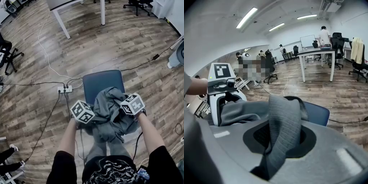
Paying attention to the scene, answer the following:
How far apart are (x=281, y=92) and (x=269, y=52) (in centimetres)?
151.1

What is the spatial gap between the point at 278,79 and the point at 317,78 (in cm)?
134.4

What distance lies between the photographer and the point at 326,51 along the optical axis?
0.613 meters

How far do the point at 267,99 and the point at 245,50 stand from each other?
6.895 meters

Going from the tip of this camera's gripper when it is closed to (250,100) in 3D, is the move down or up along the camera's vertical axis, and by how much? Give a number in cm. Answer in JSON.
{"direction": "down", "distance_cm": 20.8}

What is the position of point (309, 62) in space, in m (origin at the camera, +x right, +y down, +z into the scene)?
(1.742, -1.569, 2.350)

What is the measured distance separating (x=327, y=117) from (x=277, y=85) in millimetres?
1526

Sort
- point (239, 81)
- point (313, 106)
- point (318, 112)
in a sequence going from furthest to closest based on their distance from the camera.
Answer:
point (239, 81), point (313, 106), point (318, 112)

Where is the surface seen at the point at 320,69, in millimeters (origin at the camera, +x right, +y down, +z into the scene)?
(1556, -787, 1471)

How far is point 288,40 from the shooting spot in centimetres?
345.2

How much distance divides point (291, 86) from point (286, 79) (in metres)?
0.488

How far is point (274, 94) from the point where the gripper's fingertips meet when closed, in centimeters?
132.0

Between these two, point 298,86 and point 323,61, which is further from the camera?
point 323,61

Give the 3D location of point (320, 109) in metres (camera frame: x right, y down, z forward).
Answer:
(0.345, 0.141, 0.337)

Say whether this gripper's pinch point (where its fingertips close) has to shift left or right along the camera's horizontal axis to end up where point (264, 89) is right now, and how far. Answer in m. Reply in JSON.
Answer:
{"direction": "left", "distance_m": 0.406}

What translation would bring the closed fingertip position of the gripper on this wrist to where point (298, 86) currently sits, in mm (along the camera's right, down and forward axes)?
(565, -192, 1191)

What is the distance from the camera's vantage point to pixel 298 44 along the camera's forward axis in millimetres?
3337

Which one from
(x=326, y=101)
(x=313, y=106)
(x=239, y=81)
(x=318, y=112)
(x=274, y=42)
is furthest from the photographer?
(x=274, y=42)

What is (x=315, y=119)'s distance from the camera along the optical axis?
30.6cm

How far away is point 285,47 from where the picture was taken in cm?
397.9

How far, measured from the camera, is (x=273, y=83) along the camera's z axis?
191.8 cm

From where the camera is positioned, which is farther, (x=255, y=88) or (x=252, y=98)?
(x=255, y=88)

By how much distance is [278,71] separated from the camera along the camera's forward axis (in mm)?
2850

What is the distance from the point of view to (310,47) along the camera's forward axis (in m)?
3.053

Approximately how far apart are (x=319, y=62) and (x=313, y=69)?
3.705ft

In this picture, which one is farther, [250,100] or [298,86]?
[250,100]

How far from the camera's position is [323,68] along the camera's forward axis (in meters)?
1.472
